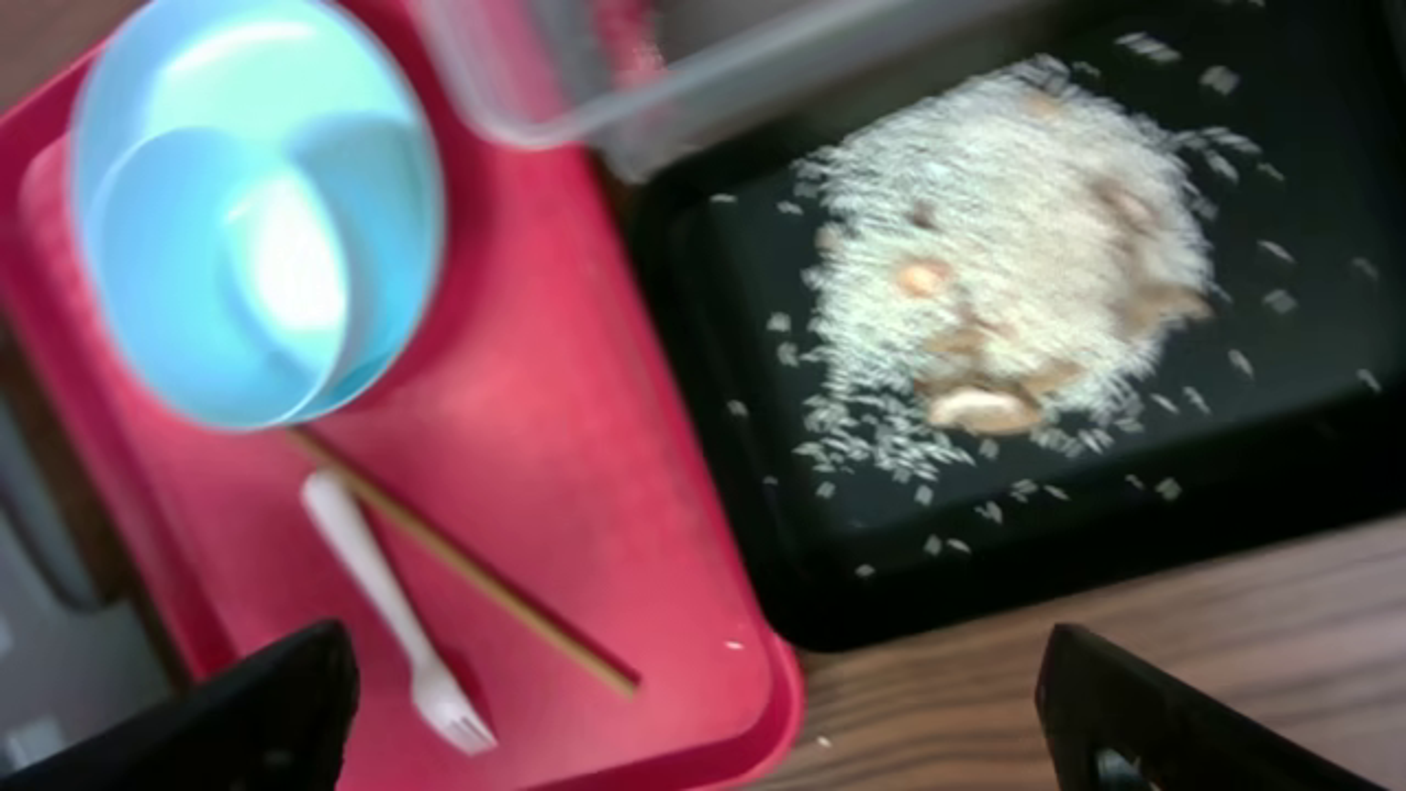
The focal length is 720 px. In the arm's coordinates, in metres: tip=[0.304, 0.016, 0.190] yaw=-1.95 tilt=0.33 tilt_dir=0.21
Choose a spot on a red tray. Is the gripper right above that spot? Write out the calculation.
Red tray: at (519, 429)
Spot straight below the gripper: (791, 405)
Error right in the image ≈ -0.119 m
Error up in the image ≈ -0.016 m
Image right, in the arm's axes = (cos(yaw), sin(yaw)) = (cos(-1.95), sin(-1.95)) = (-0.370, -0.929)
Image up, in the arm's axes = (-sin(yaw), cos(yaw)) = (0.929, -0.370)
Move = error right · image right + error up · image up = -0.119 · (-0.370, -0.929) + (-0.016) · (0.929, -0.370) = (0.029, 0.116) m
Goal = tip + move = (0.304, 0.016) + (0.029, 0.116) = (0.333, 0.132) m
Distance to move = √(0.029² + 0.116²) = 0.120 m
Lined up (within 0.02 m)? 0.120 ≥ 0.02, so no
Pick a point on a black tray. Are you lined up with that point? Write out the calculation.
Black tray: at (1281, 462)
Spot straight below the gripper: (791, 405)
Error right in the image ≈ 0.176 m
Error up in the image ≈ -0.015 m
Image right, in the arm's axes = (cos(yaw), sin(yaw)) = (cos(-1.95), sin(-1.95)) = (-0.370, -0.929)
Image up, in the arm's axes = (-sin(yaw), cos(yaw)) = (0.929, -0.370)
Move = error right · image right + error up · image up = 0.176 · (-0.370, -0.929) + (-0.015) · (0.929, -0.370) = (-0.079, -0.158) m
Goal = tip + move = (0.304, 0.016) + (-0.079, -0.158) = (0.225, -0.142) m
Distance to move = √((-0.079)² + (-0.158)²) = 0.177 m
Lined up (within 0.02 m)? 0.177 ≥ 0.02, so no
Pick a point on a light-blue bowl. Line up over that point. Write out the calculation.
Light-blue bowl: at (247, 88)
Spot straight below the gripper: (791, 405)
Error right in the image ≈ -0.239 m
Error up in the image ≈ 0.133 m
Image right, in the arm's axes = (cos(yaw), sin(yaw)) = (cos(-1.95), sin(-1.95)) = (-0.370, -0.929)
Image up, in the arm's axes = (-sin(yaw), cos(yaw)) = (0.929, -0.370)
Move = error right · image right + error up · image up = -0.239 · (-0.370, -0.929) + 0.133 · (0.929, -0.370) = (0.212, 0.173) m
Goal = tip + move = (0.304, 0.016) + (0.212, 0.173) = (0.516, 0.189) m
Distance to move = √(0.212² + 0.173²) = 0.274 m
Lined up before moving (within 0.02 m)? 0.274 ≥ 0.02, so no
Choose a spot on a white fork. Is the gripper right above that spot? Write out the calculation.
White fork: at (442, 702)
Spot straight below the gripper: (791, 405)
Error right in the image ≈ -0.161 m
Error up in the image ≈ -0.149 m
Image right, in the arm's axes = (cos(yaw), sin(yaw)) = (cos(-1.95), sin(-1.95)) = (-0.370, -0.929)
Image up, in the arm's axes = (-sin(yaw), cos(yaw)) = (0.929, -0.370)
Move = error right · image right + error up · image up = -0.161 · (-0.370, -0.929) + (-0.149) · (0.929, -0.370) = (-0.079, 0.205) m
Goal = tip + move = (0.304, 0.016) + (-0.079, 0.205) = (0.225, 0.221) m
Distance to move = √((-0.079)² + 0.205²) = 0.220 m
Lined up (within 0.02 m)? 0.220 ≥ 0.02, so no
